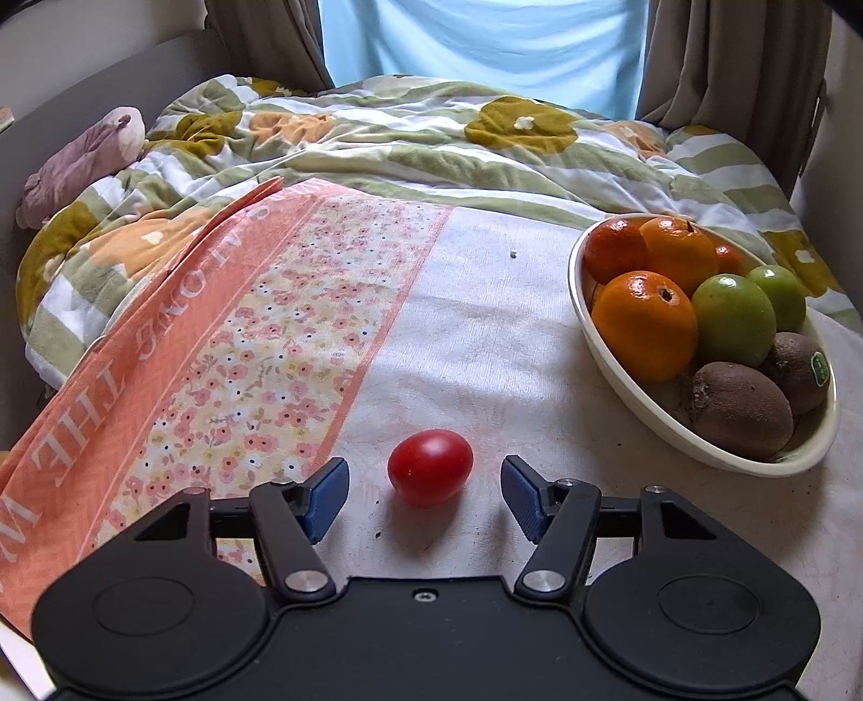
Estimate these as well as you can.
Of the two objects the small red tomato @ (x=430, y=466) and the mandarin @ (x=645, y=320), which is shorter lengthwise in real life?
the small red tomato
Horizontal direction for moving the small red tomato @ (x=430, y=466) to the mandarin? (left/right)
right
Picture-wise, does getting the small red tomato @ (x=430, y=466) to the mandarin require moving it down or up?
up
